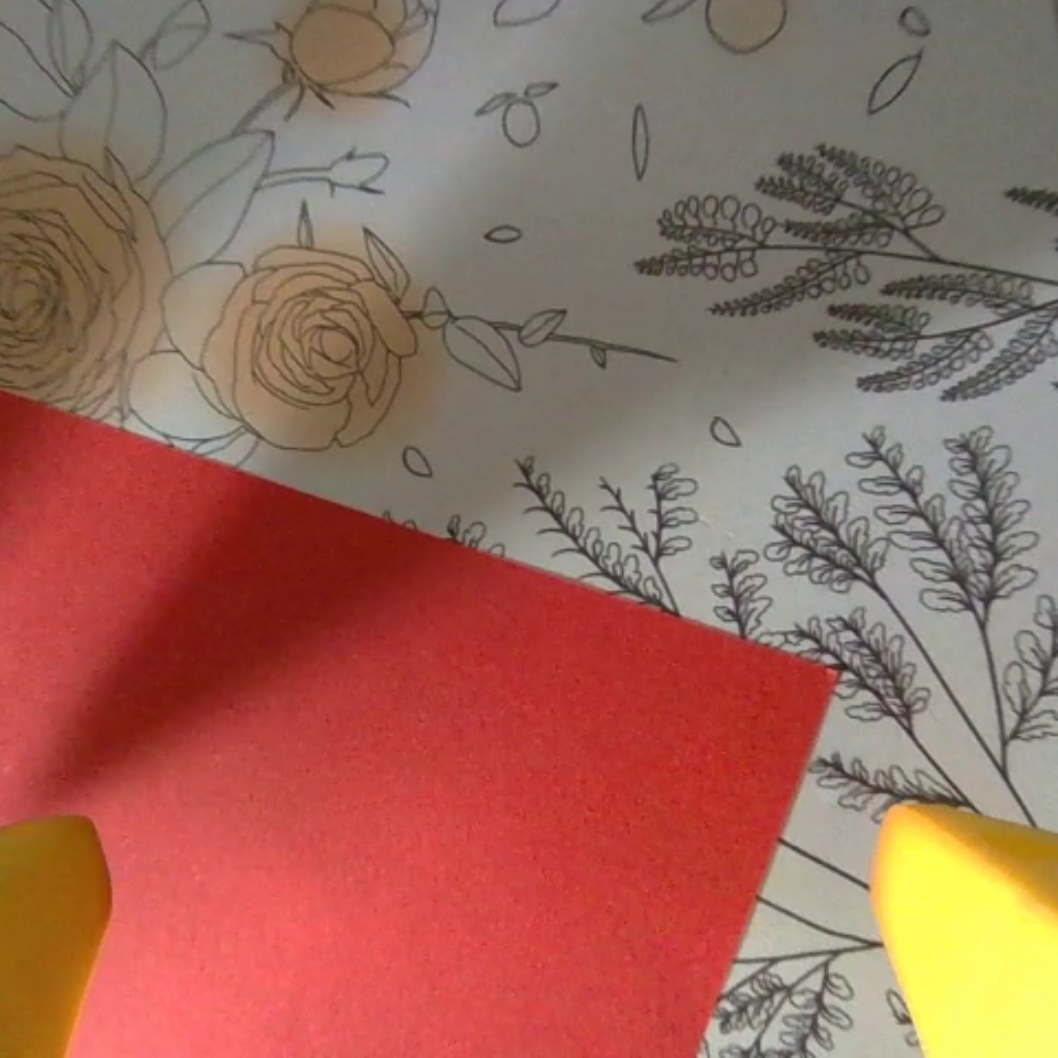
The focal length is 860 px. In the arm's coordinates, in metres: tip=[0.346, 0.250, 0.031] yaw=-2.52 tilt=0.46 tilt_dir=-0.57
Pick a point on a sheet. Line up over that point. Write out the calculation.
Sheet: at (342, 772)
Spot straight below the gripper: (512, 806)
Gap right in the image ~ -0.023 m
Gap up in the image ~ 0.004 m
Image right, in the arm's axes = (cos(yaw), sin(yaw)) = (cos(-2.52), sin(-2.52)) = (-0.813, -0.582)
Image up, in the arm's axes = (-sin(yaw), cos(yaw)) = (0.582, -0.813)
Move = gap right * image right + gap up * image up = -0.023 * (-0.813, -0.582) + 0.004 * (0.582, -0.813) = (0.021, 0.010) m
Target = tip + move = (0.346, 0.250) + (0.021, 0.010) = (0.367, 0.260) m
Distance to move = sqrt(0.021**2 + 0.010**2) = 0.023 m
Lined up to begin with (within 0.02 m)? 0.023 >= 0.02, so no
